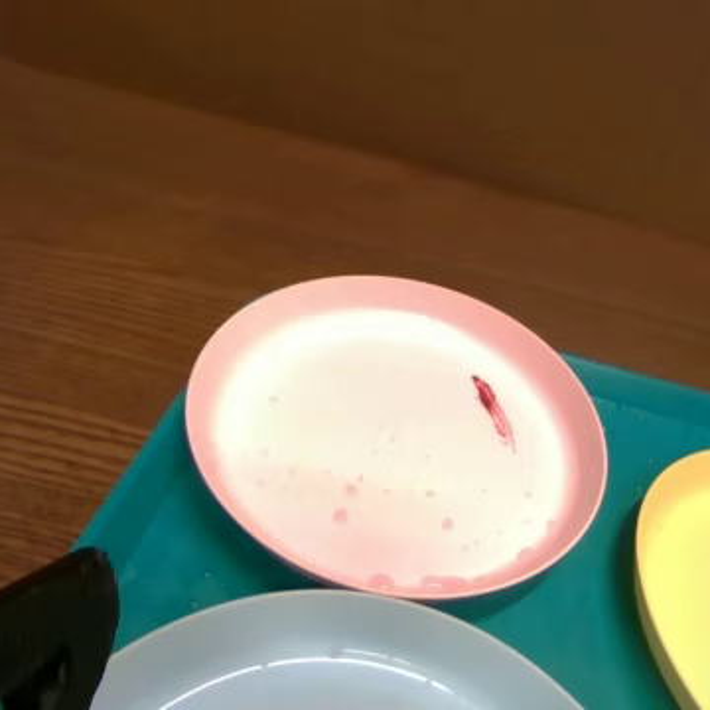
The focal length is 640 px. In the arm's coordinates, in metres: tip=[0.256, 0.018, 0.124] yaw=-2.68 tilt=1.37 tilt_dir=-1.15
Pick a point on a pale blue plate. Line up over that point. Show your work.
Pale blue plate: pixel (328, 661)
Spot straight below the gripper: below the image
Gap right in the image ≈ -0.003 m
Gap up in the image ≈ 0.048 m
Image right, in the arm's axes = (cos(yaw), sin(yaw)) = (cos(-2.68), sin(-2.68)) = (-0.895, -0.445)
Image up, in the arm's axes = (-sin(yaw), cos(yaw)) = (0.445, -0.895)
Move = gap right × image right + gap up × image up = -0.003 × (-0.895, -0.445) + 0.048 × (0.445, -0.895) = (0.024, -0.042) m
Goal = tip + move = (0.256, 0.018) + (0.024, -0.042) = (0.280, -0.024) m
Length of the move = √(0.024² + (-0.042)²) = 0.048 m
Lined up before moving (within 0.02 m)? 0.048 ≥ 0.02, so no
